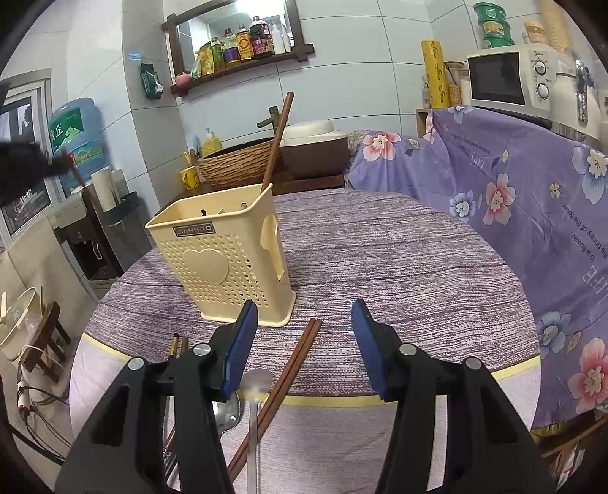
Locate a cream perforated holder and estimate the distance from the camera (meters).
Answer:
224,262, 0.223m
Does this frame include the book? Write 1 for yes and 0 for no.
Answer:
0
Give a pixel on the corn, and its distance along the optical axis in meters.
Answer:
I'd need a view that shows the corn, and this one doesn't.
